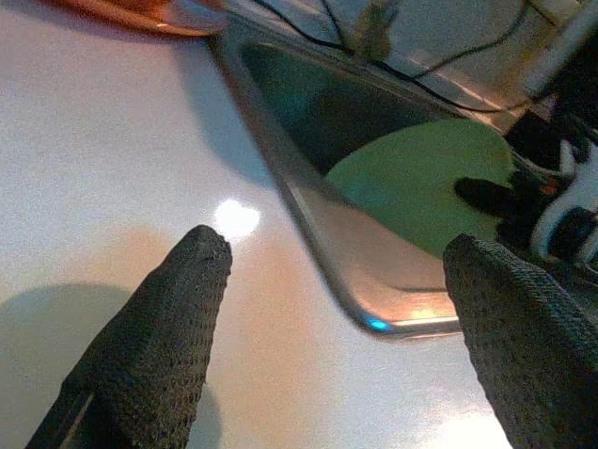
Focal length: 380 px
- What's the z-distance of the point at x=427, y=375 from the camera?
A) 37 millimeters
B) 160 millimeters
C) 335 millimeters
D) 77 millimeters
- B)
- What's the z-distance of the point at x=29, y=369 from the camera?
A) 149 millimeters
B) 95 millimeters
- B)
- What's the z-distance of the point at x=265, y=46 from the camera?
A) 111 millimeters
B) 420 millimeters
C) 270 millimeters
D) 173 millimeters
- B)
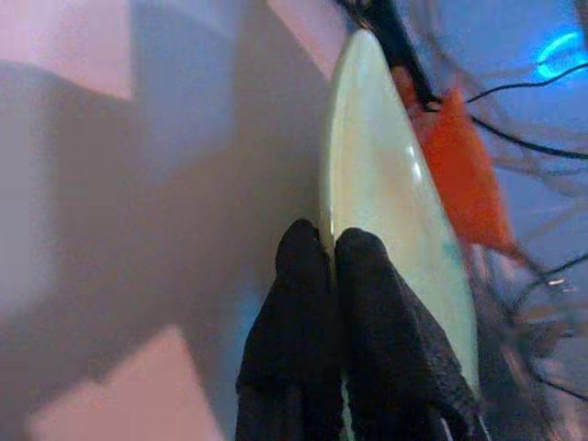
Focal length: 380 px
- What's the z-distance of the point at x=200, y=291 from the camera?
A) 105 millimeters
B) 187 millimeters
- A)
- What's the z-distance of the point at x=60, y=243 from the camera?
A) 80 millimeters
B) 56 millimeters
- A)
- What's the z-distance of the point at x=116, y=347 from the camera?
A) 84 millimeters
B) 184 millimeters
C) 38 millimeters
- A)
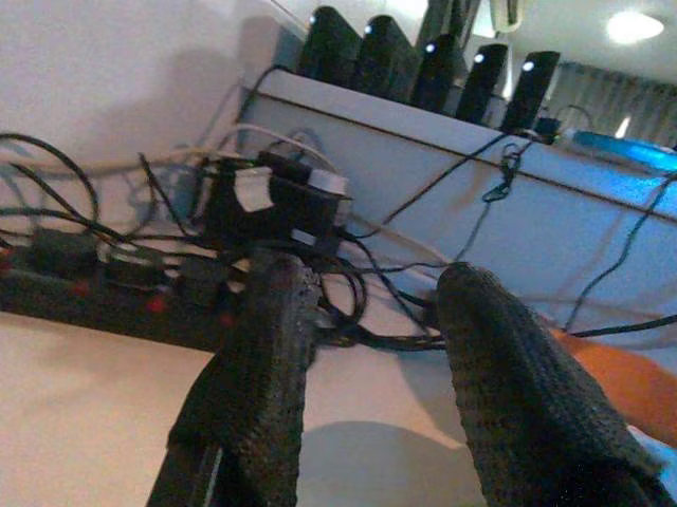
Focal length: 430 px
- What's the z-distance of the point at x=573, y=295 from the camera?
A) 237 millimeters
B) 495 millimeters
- B)
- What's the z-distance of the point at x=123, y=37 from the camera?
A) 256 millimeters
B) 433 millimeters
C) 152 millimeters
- B)
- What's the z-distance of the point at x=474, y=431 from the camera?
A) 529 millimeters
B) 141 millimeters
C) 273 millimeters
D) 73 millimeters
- D)
